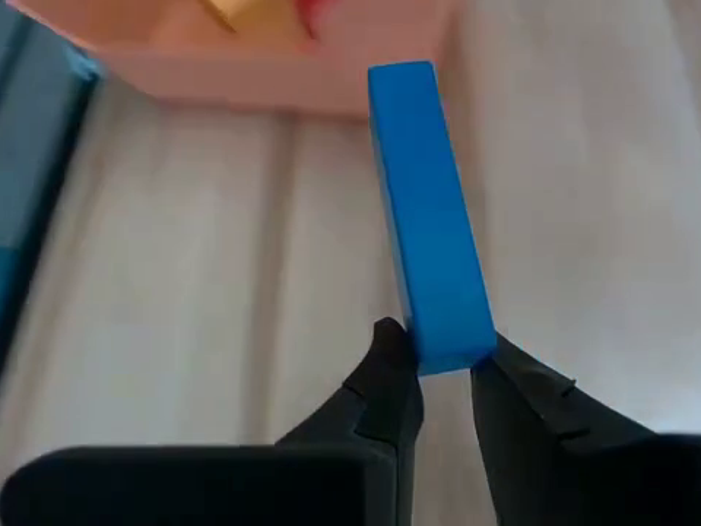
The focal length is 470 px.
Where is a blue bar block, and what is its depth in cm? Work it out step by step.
Pixel: (427, 205)
Edge pixels: (394, 65), (460, 369)
Size in the image = √((460 - 394)² + (369 - 65)²) = 311 px
Actual size ≈ 6.2 cm
Depth = focal length · actual size / size in the image = 470 · 6.2 / 311 = 9.4 cm
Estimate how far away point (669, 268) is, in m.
0.17
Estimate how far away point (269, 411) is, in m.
0.19
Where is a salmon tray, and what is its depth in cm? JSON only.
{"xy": [289, 66], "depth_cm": 19.5}
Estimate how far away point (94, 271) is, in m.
0.24
